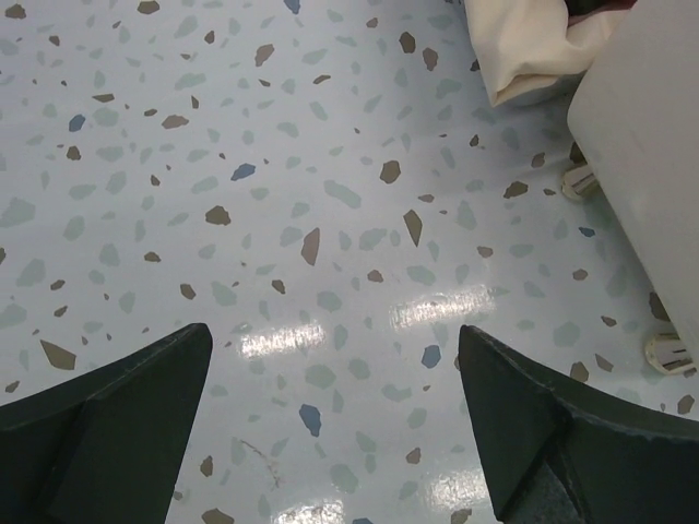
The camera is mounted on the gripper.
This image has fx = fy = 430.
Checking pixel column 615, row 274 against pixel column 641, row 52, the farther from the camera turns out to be pixel column 615, row 274.
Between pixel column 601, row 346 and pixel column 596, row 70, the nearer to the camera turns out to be pixel column 596, row 70.
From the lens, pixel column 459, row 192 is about 31 cm away.
